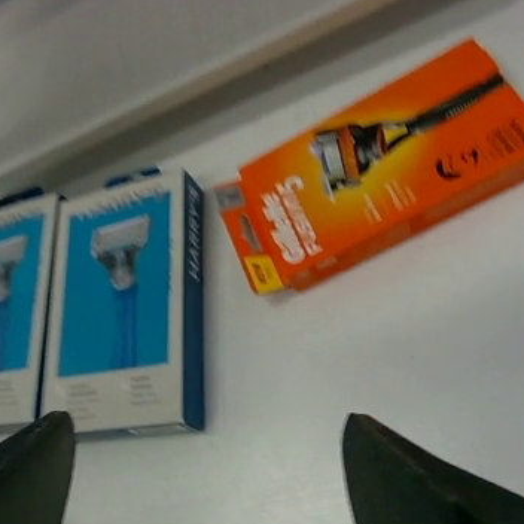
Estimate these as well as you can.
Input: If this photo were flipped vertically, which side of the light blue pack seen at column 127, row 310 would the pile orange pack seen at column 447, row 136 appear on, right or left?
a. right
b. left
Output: a
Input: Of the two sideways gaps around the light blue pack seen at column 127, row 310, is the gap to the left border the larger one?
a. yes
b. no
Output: b
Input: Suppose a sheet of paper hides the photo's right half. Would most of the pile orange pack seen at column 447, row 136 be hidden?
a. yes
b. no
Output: a
